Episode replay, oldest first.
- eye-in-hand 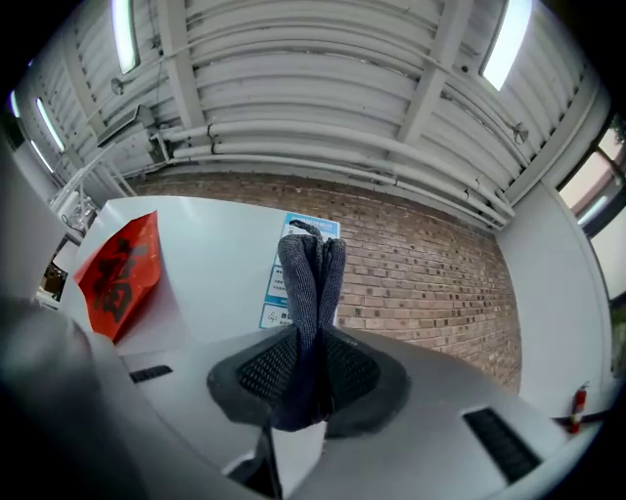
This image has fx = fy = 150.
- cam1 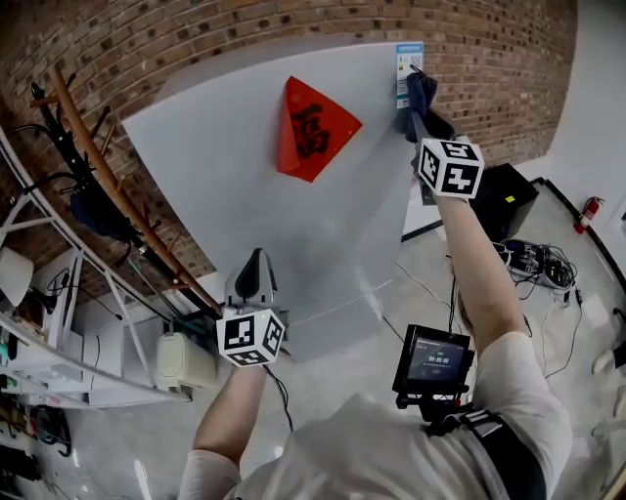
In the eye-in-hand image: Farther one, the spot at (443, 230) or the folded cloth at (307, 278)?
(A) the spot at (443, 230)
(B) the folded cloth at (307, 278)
A
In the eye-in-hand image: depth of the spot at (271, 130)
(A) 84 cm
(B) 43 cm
A
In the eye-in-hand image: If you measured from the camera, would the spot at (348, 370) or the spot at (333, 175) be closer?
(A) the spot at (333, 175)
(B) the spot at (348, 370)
B
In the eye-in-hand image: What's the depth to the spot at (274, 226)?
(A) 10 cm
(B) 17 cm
B
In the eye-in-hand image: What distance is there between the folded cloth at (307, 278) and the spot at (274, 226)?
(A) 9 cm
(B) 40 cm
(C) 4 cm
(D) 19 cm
A
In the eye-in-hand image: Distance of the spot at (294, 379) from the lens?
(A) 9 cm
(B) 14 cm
A
